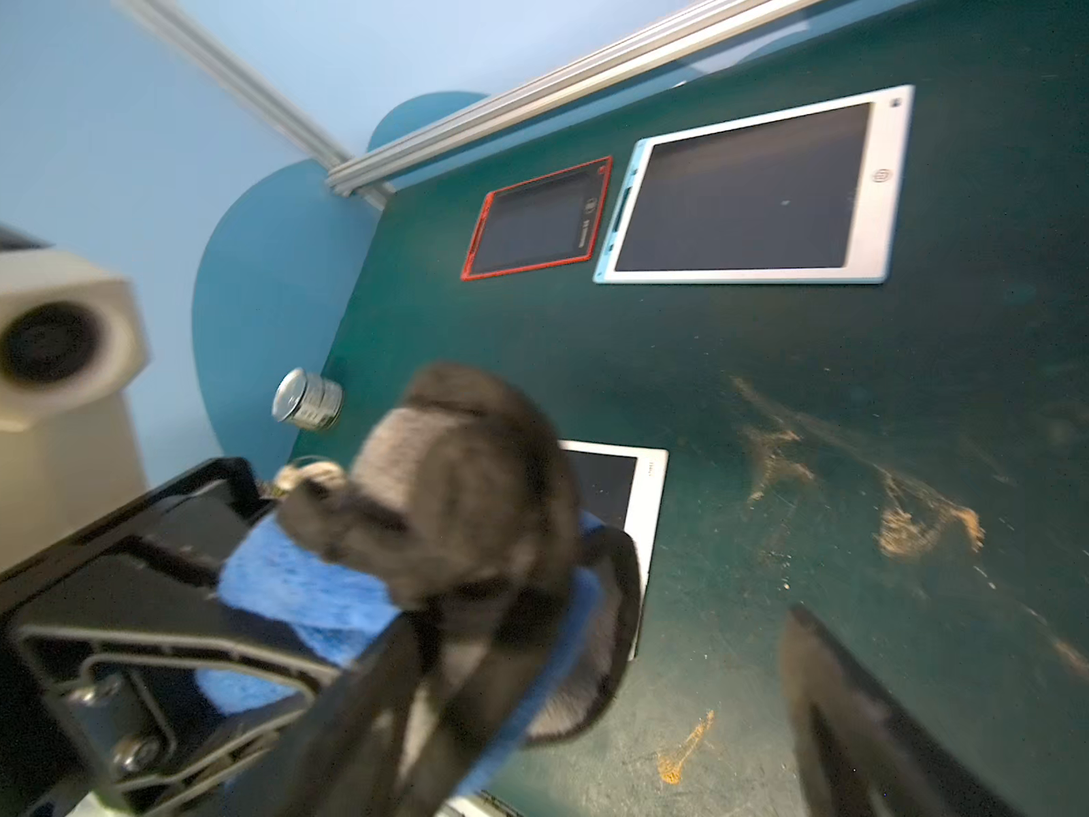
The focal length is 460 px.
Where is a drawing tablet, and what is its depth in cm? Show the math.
Location: (759, 199)
Edge pixels: (622, 184), (900, 184)
Span in pixels = 900 - 622 = 278 px
Real span: about 28.6 cm
Distance = focal length * real span / span in pixels = 460 * 28.6 / 278 = 47.3 cm
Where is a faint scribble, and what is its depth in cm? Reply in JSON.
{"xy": [673, 758], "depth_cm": 32.2}
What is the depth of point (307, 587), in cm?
11.7
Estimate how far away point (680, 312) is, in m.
0.455
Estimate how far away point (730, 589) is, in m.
0.343
